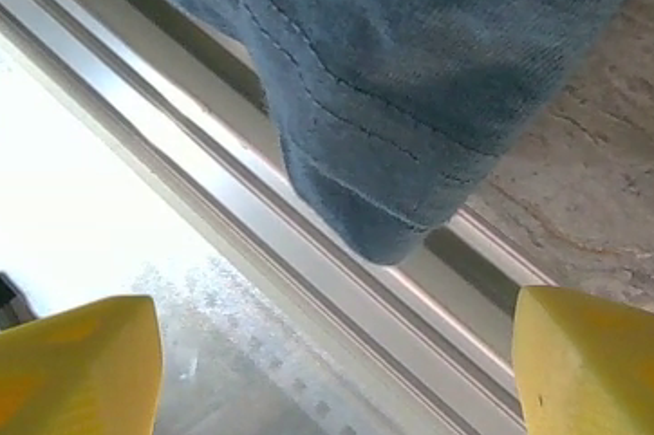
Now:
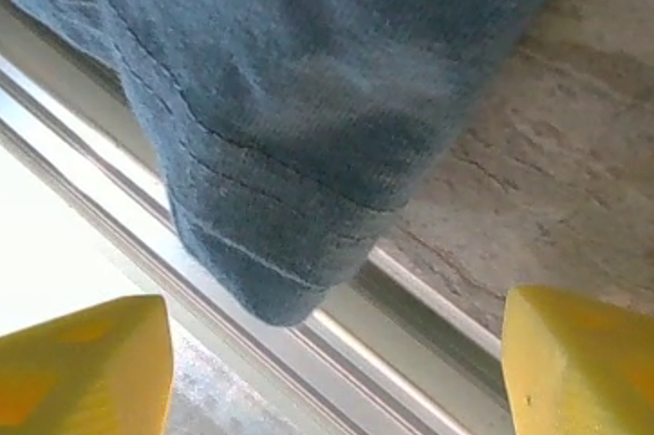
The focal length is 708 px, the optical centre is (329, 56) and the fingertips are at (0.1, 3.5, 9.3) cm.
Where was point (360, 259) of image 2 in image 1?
[459, 203]
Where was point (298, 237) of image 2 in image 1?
[408, 178]
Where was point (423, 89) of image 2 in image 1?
[538, 41]
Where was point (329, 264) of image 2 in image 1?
[434, 204]
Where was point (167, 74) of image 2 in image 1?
[296, 29]
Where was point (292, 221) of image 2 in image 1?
[403, 163]
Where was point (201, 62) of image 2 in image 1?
[333, 17]
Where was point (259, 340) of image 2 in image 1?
[329, 298]
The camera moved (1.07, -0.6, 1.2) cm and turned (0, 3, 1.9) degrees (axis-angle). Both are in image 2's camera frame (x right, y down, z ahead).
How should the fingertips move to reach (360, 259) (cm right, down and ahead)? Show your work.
In image 1: (459, 203)
Lens distortion: small
With the camera's turn undone = (459, 203) rotated by (0, -3, -1.9) degrees = (426, 198)
Shift in x = 426 − 360 = 66 px
Pixels from centre = 426 − 329 = 97 px
Depth = (focal length × move right − pixels from centre × move ahead) / shift = (708 × 1.07 − 97 × 1.2) / 66 = (757.56 − 116.4) / 66 = 641.16 / 66 = 9.7 cm
Right of the camera = (x − centre x) × depth / focal length = (360 − 329) × 9.7 / 708 = 0.4 cm
Down from the camera = (y − centre y) × depth / focal length = (259 − 56) × 9.7 / 708 = 2.8 cm
From the fingertips = (right, down, depth) − fingertips = (0.4, 2.8, 9.7) − (0.1, 3.5, 9.3) = (0.3, -0.7, 0.4) cm
Between the fingers? maybe
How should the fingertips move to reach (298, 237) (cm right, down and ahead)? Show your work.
In image 1: (408, 178)
Lens distortion: small
With the camera's turn undone = (408, 178) rotated by (0, -3, -1.9) degrees = (375, 175)
Shift in x = 375 − 298 = 77 px
Pixels from centre = 375 − 329 = 46 px
Depth = (focal length × move right − pixels from centre × move ahead) / shift = (708 × 1.07 − 46 × 1.2) / 77 = (757.56 − 55.2) / 77 = 702.36 / 77 = 9.1 cm
Right of the camera = (x − centre x) × depth / focal length = (298 − 329) × 9.1 / 708 = -0.4 cm
Down from the camera = (y − centre y) × depth / focal length = (237 − 56) × 9.1 / 708 = 2.3 cm
From the fingertips = (right, down, depth) − fingertips = (-0.4, 2.3, 9.1) − (0.1, 3.5, 9.3) = (-0.5, -1.2, -0.2) cm
Between the fingers? maybe
